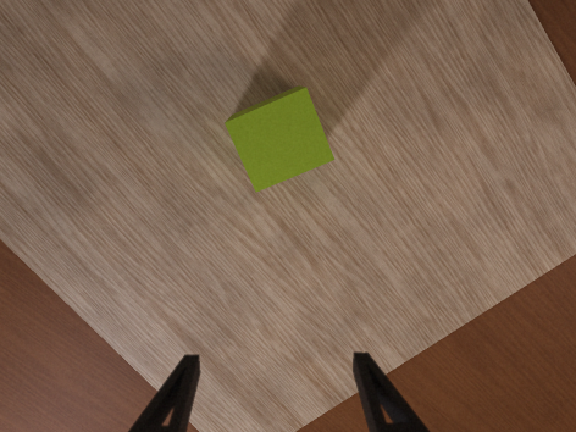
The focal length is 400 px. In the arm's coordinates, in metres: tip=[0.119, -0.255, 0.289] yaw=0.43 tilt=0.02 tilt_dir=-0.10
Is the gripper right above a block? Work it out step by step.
Block: at (280, 138)
Going straight down, the gripper lands at: (269, 176)
Gap right in the picture ≈ 0.007 m
Gap up in the picture ≈ 0.040 m
Picture right, in the arm's axes = (cos(yaw), sin(yaw)) = (cos(0.43), sin(0.43)) = (0.909, 0.417)
Picture up, in the arm's axes = (-sin(yaw), cos(yaw)) = (-0.417, 0.909)
Move = gap right × picture right + gap up × picture up = 0.007 × (0.909, 0.417) + 0.040 × (-0.417, 0.909) = (-0.010, 0.039) m
Goal = tip + move = (0.119, -0.255) + (-0.010, 0.039) = (0.109, -0.216) m
Length of the move = √((-0.010)² + 0.039²) = 0.040 m
Lined up (within 0.02 m)? 0.040 ≥ 0.02, so no
